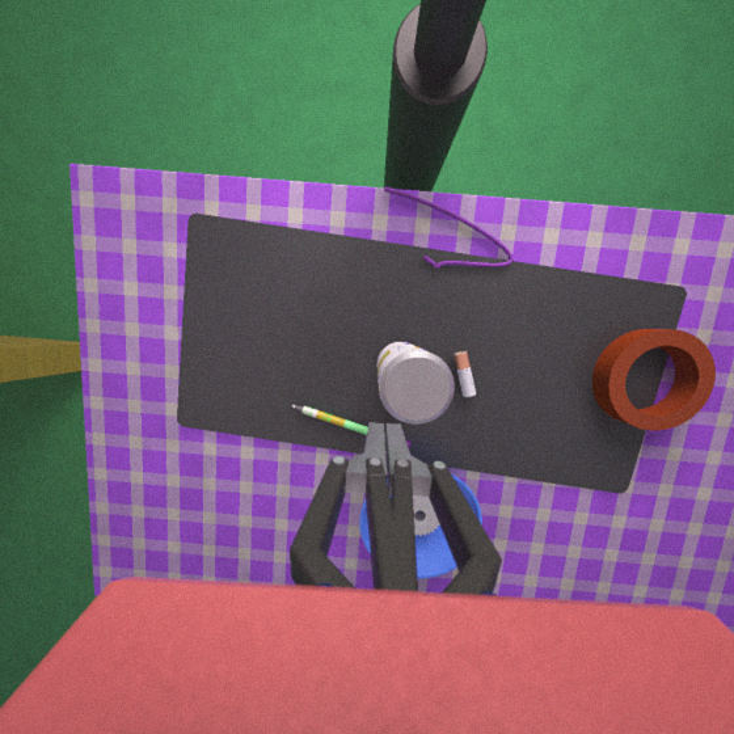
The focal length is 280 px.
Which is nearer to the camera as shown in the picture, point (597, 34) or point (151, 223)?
point (151, 223)

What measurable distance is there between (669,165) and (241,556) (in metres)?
1.55

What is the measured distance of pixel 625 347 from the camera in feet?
0.97

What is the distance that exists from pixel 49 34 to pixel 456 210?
1543mm

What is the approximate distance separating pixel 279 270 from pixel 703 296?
0.47 metres

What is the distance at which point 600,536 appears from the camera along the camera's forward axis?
0.35 meters

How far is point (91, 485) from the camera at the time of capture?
1.184ft

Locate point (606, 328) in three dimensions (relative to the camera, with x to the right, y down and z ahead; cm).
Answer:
(26.9, -4.4, 31.7)

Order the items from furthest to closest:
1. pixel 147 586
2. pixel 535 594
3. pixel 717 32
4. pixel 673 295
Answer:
pixel 717 32 > pixel 535 594 > pixel 673 295 > pixel 147 586

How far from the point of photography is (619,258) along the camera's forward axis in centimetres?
30.8

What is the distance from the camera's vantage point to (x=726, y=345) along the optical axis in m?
0.32

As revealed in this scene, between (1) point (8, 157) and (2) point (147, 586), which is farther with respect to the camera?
(1) point (8, 157)

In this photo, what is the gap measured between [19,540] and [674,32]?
2.94 metres

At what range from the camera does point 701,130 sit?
890 mm

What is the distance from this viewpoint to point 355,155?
0.92m

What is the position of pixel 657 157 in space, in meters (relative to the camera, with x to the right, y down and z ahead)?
(0.933, -0.672, 0.904)

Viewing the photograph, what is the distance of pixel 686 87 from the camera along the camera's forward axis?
2.871ft

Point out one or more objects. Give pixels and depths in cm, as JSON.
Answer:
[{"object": "battery", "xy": [464, 374], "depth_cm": 31.3}, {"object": "pen", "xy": [336, 420], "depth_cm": 33.0}, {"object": "can", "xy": [413, 383], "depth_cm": 19.5}]
